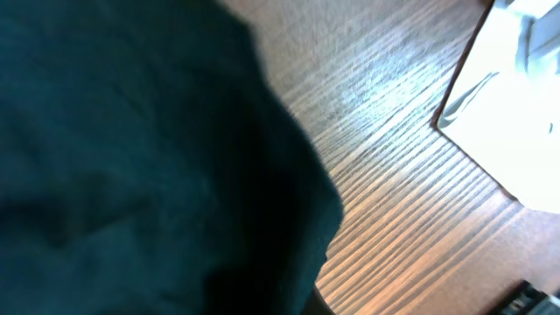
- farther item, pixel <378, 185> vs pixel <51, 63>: pixel <378, 185>
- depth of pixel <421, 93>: 15 centimeters
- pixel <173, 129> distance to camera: 12 centimeters
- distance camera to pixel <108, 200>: 12 centimeters
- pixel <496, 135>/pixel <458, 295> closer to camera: pixel <496, 135>
